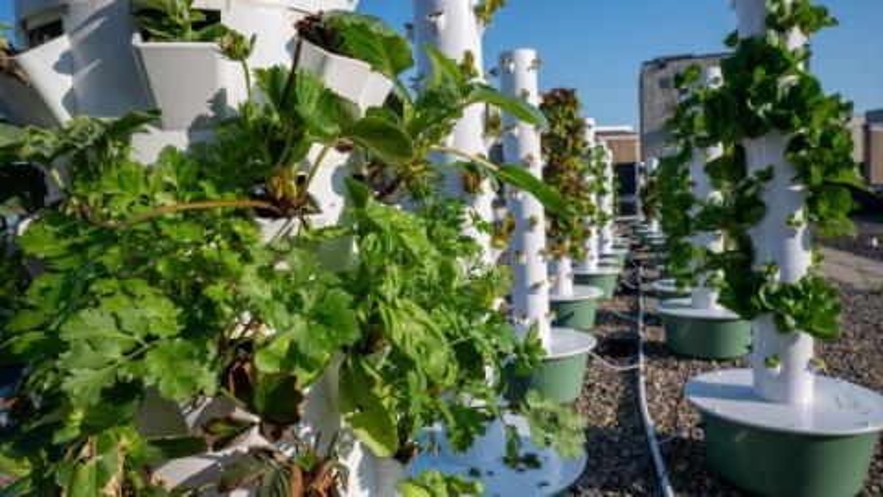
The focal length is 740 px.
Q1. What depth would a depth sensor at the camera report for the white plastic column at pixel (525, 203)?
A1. 14 feet

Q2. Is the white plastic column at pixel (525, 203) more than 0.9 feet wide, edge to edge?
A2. No

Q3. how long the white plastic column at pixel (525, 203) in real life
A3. 6 feet

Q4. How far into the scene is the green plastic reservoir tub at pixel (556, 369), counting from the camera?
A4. 14 feet

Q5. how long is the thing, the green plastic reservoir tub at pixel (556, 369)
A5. 2 feet

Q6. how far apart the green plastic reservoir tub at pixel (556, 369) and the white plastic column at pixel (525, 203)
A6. 3 feet

